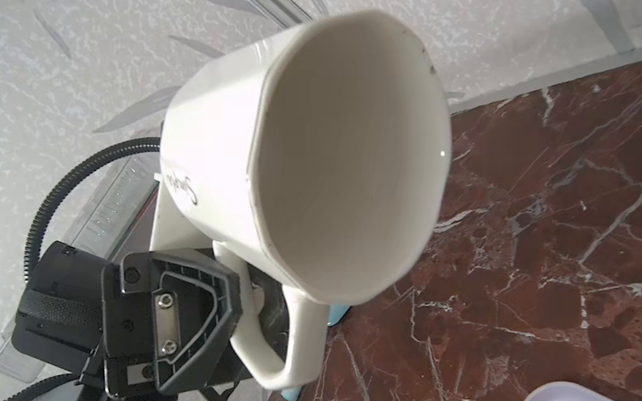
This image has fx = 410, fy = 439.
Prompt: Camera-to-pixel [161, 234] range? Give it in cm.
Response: 20.8

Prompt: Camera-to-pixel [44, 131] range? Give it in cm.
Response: 62.2

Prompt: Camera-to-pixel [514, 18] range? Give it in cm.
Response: 53.2

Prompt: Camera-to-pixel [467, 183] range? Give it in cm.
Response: 55.7

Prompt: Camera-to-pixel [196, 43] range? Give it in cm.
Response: 70.8

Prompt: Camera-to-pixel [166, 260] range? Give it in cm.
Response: 19.6

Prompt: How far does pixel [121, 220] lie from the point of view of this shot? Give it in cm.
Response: 65.7

